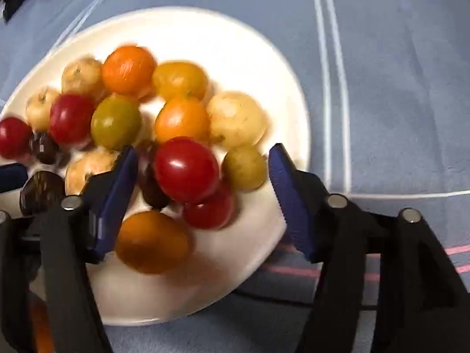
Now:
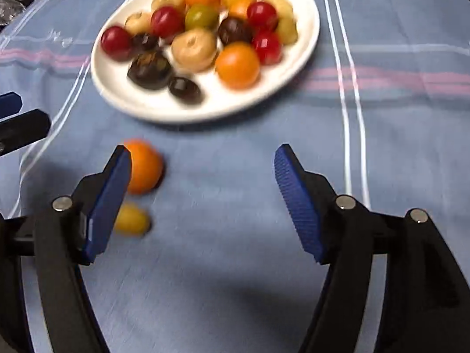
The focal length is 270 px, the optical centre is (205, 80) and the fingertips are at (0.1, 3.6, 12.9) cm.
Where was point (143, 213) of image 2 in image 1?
out of view
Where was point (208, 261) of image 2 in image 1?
out of view
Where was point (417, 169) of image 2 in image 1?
out of view
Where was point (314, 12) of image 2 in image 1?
[301, 121]
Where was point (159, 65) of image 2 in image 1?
[48, 204]
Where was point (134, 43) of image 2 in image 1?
[30, 147]
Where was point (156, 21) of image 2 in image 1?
[55, 118]
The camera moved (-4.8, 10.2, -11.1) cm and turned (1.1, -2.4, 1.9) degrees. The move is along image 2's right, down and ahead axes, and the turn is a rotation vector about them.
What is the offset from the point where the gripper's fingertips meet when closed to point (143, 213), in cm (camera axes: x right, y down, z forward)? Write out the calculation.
In image 1: out of view, so can't triangulate
Depth by eye ≈ 17.9 cm
Right of the camera ≈ -4.6 cm
Down from the camera ≈ 9.8 cm
Offset = (right, down, depth) - fingertips = (-4.6, 9.8, 17.9) - (0.1, 3.6, 12.9) = (-4.7, 6.2, 5.0) cm
Would the fingertips close on that exact spot? no
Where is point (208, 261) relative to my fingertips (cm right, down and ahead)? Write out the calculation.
In image 1: out of view, so can't triangulate
Depth by eye ≈ 15.5 cm
Right of the camera ≈ 0.3 cm
Down from the camera ≈ 12.3 cm
Offset = (right, down, depth) - fingertips = (0.3, 12.3, 15.5) - (0.1, 3.6, 12.9) = (0.2, 8.7, 2.6) cm
Would the fingertips close on that exact spot? no
